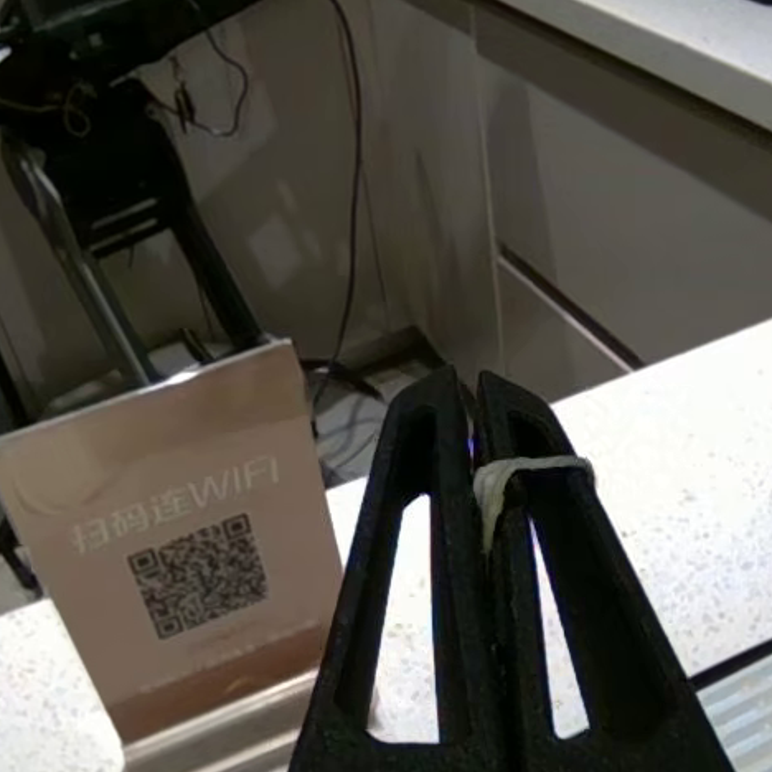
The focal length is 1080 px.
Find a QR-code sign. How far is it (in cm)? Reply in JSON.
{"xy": [195, 573], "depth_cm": 38.4}
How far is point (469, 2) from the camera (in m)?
1.278
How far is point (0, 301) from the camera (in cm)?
158.3
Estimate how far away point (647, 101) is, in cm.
101.4
